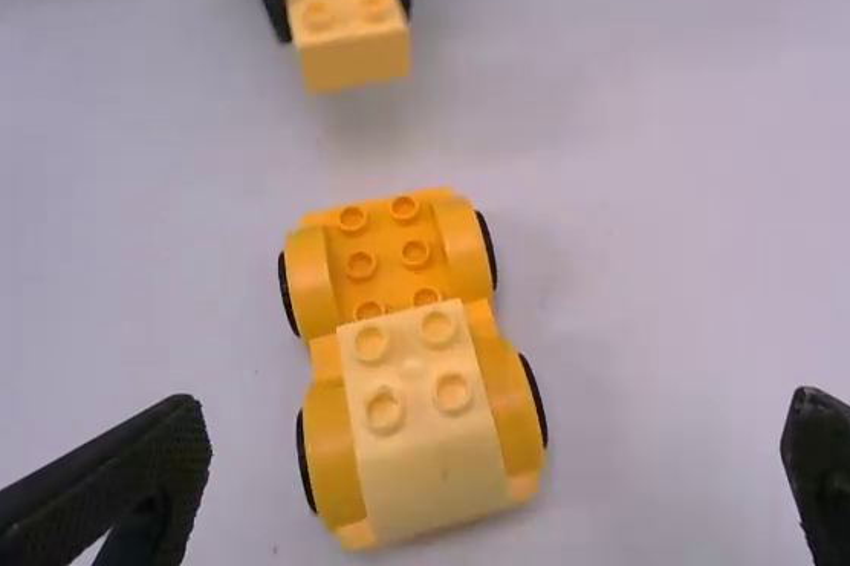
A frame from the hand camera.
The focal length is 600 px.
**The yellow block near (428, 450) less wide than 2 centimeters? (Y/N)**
N

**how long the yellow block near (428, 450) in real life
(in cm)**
roughly 5.0 centimeters

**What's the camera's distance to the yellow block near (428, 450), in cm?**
roughly 13.4 centimeters

